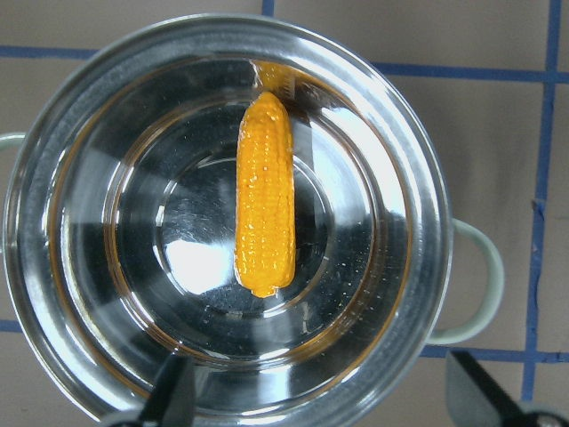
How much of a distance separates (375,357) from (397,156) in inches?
4.38

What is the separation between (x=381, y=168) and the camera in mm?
250

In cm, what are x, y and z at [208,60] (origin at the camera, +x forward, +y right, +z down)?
(23.1, -4.6, -8.5)

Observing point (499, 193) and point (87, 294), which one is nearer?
point (87, 294)

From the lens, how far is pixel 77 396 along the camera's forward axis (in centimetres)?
22.3

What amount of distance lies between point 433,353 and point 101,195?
29.0 centimetres

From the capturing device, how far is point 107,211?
27.8 cm

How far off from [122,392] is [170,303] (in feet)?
0.276

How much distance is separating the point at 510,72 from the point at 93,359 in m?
0.377

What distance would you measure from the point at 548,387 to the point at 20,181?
42.2 centimetres

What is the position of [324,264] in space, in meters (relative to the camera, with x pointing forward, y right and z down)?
(0.313, 0.027, 0.041)

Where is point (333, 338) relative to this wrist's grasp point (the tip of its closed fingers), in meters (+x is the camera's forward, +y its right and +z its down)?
(0.112, 0.018, 0.024)

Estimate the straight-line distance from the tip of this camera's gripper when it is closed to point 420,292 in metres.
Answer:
0.088

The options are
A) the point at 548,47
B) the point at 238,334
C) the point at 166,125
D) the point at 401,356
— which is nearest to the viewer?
the point at 401,356

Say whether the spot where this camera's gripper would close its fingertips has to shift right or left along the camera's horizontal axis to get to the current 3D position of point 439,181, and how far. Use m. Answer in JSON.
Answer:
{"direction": "right", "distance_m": 0.069}

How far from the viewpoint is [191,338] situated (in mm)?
298

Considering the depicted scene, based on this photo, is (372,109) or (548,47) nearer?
(372,109)

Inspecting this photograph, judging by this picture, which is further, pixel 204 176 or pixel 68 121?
pixel 204 176

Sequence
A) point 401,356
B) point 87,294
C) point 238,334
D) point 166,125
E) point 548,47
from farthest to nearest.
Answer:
point 548,47 > point 238,334 > point 166,125 > point 87,294 > point 401,356

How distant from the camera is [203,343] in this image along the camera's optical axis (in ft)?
0.976

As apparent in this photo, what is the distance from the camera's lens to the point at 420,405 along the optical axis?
0.351 m

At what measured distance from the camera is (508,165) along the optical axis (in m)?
0.347

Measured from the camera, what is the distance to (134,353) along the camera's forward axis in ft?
0.839

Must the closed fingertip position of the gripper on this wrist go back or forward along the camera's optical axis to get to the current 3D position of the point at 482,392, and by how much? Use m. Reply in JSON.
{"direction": "back", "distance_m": 0.042}

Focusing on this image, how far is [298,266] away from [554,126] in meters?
0.247

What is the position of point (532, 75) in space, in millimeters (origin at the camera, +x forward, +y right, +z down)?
(346, 205, -115)

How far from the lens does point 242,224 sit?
0.888 ft
